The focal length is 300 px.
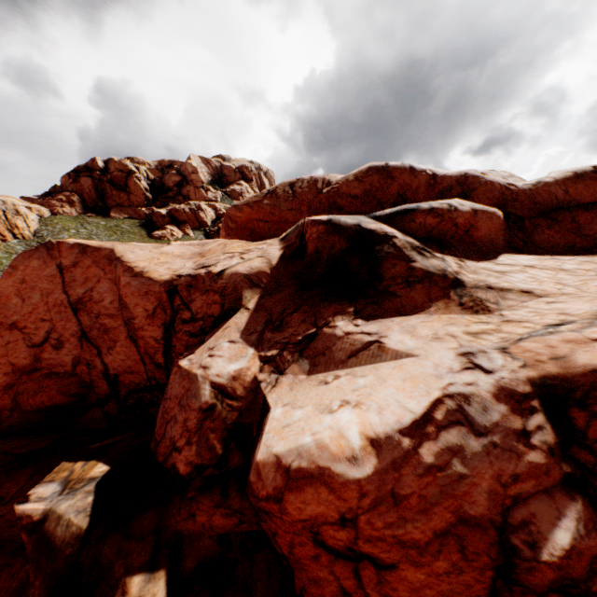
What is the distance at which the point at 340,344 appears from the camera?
1132 cm

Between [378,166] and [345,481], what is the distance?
65.3 ft

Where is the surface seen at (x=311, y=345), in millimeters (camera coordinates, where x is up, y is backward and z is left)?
(-1883, -11930, -503)

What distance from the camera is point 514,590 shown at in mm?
5477

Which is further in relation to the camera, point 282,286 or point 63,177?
point 63,177

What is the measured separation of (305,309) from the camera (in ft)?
45.2

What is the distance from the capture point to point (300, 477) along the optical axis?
650 cm

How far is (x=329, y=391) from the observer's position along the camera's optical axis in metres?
9.32

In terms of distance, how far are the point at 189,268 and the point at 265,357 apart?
8198 millimetres

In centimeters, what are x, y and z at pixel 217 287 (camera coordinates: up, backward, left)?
(54, -1491, 403)

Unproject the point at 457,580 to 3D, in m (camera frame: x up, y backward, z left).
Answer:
(-5.48, -5.80, -3.09)

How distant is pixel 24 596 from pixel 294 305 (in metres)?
13.0

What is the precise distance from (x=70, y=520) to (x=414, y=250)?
15890mm

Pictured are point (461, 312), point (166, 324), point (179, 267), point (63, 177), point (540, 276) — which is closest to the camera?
point (461, 312)

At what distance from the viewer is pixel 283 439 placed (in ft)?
24.8

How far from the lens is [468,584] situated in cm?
575

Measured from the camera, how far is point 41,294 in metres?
18.0

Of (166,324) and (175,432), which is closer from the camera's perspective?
(175,432)

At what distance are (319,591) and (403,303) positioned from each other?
938cm

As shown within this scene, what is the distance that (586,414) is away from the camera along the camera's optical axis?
6.45 meters

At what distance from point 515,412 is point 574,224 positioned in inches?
616

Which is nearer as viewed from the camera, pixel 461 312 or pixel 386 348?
pixel 386 348

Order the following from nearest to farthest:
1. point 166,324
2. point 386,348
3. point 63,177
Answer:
point 386,348, point 166,324, point 63,177
